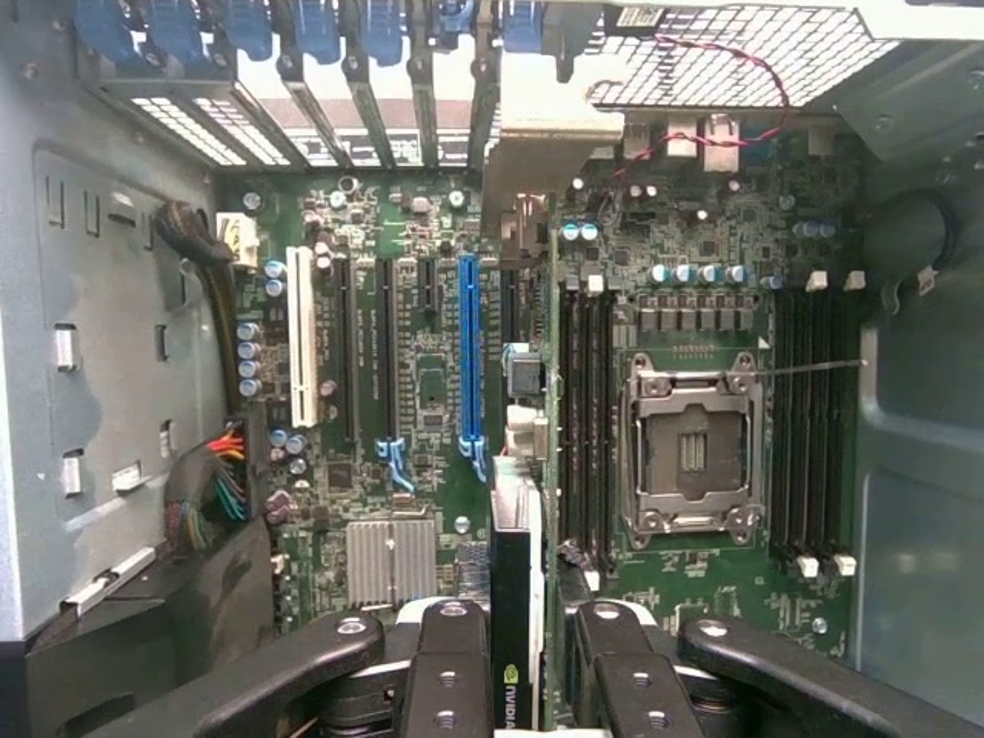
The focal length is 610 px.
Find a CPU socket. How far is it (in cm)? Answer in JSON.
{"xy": [692, 423], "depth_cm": 31.4}
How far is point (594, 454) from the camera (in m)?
0.311
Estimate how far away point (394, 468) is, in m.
0.293
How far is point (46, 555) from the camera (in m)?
0.169
